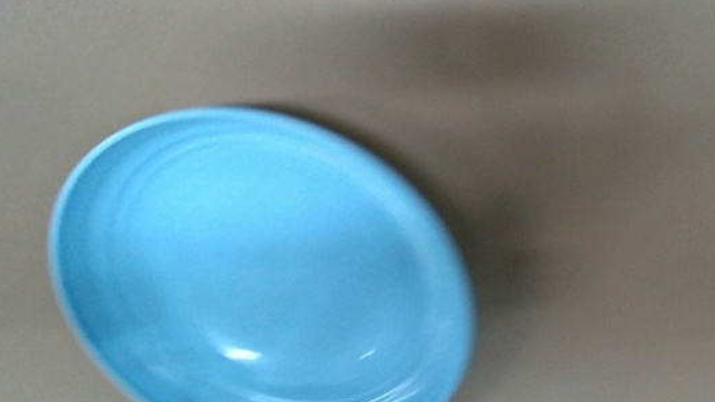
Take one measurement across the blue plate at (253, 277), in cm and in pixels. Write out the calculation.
Real size ≈ 19.5 cm
Opposite edges: (58, 201), (466, 365)
Size in the image = √((466 − 58)² + (365 − 201)²) = 440 px
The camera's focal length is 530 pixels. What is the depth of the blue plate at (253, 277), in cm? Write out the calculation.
Depth = focal length × real size / size in the image = 530 × 19.5 / 440 = 23.5 cm
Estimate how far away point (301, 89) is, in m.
0.219
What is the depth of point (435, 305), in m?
0.245
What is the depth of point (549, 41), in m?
0.204
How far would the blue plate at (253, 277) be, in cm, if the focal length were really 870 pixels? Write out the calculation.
Depth = focal length × real size / size in the image = 870 × 19.5 / 440 = 38.6 cm
